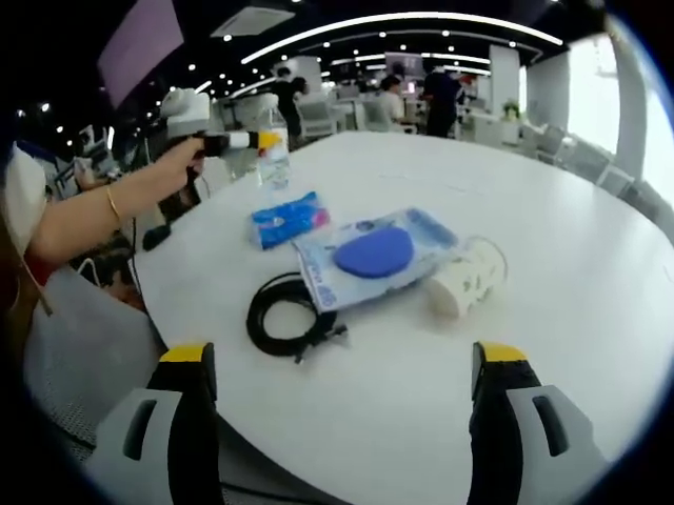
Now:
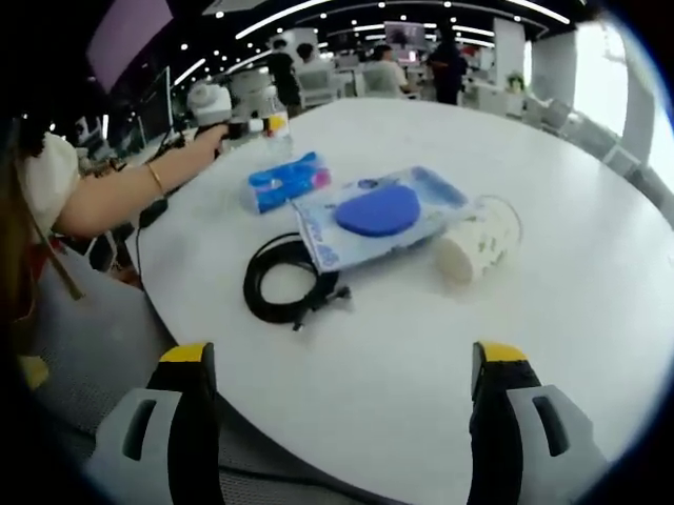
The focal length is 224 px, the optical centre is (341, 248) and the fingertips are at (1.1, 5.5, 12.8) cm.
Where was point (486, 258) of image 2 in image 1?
[472, 296]
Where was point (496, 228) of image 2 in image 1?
[481, 268]
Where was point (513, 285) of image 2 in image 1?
[498, 318]
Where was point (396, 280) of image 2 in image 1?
[391, 318]
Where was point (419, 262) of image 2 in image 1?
[412, 301]
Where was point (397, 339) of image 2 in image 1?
[391, 372]
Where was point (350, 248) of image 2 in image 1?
[347, 289]
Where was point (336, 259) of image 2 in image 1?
[334, 299]
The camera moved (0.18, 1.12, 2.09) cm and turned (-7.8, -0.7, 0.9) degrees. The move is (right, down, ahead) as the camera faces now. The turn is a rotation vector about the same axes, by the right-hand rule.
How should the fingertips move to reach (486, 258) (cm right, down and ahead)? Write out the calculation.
In image 1: (472, 296)
Lens distortion: too large to triangulate
Depth: about 17.1 cm
Right of the camera: about 13.1 cm
Down from the camera: about 0.8 cm
From the fingertips = (right, down, depth) - fingertips = (13.1, 0.8, 17.1) - (1.1, 5.5, 12.8) = (12.0, -4.7, 4.3) cm
Would the fingertips close on that exact spot? no
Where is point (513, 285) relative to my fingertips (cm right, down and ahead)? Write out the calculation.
In image 1: (498, 318)
Lens distortion: too large to triangulate
Depth: about 18.5 cm
Right of the camera: about 18.4 cm
Down from the camera: about 3.9 cm
From the fingertips = (right, down, depth) - fingertips = (18.4, 3.9, 18.5) - (1.1, 5.5, 12.8) = (17.3, -1.6, 5.7) cm
Would the fingertips close on that exact spot? no
